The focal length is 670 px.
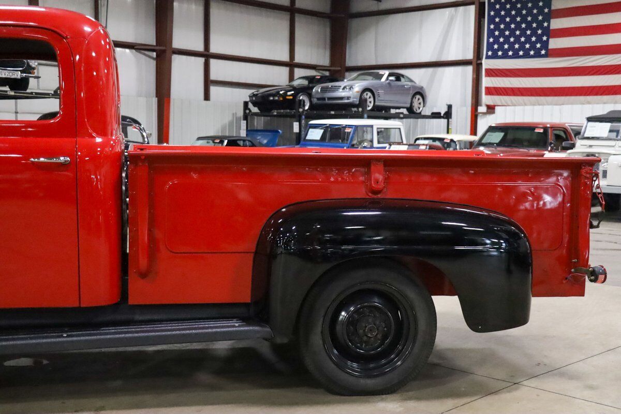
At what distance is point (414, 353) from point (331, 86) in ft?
47.1

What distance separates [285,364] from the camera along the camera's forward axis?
4.02 meters

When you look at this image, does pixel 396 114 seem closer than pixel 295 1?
Yes

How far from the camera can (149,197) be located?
315cm

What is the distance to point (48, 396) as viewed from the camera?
342cm

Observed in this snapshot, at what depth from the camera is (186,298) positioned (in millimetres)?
3275

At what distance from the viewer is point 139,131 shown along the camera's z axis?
33.3 ft

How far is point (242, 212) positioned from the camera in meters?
3.26

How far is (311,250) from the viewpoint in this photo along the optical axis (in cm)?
310

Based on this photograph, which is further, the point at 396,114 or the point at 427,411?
the point at 396,114

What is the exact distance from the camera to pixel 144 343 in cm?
309

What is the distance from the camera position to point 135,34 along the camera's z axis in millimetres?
18734

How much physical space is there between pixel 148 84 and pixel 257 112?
10.6ft

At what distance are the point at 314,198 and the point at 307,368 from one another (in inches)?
34.1

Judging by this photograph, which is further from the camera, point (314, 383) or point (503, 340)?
point (503, 340)

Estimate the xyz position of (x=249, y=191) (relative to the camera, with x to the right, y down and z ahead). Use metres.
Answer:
(-0.29, -0.07, 3.25)

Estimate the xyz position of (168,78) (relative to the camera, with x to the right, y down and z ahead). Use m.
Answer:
(-3.97, -3.58, 18.86)

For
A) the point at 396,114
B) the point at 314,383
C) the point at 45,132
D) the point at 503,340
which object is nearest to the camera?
the point at 45,132

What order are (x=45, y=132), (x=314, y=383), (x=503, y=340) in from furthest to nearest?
(x=503, y=340), (x=314, y=383), (x=45, y=132)

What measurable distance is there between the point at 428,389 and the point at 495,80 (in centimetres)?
1659

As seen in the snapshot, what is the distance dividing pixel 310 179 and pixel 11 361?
2.17 metres

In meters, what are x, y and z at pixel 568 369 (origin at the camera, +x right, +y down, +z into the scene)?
(1.54, 0.97, 4.01)

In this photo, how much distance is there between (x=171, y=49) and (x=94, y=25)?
1626 centimetres
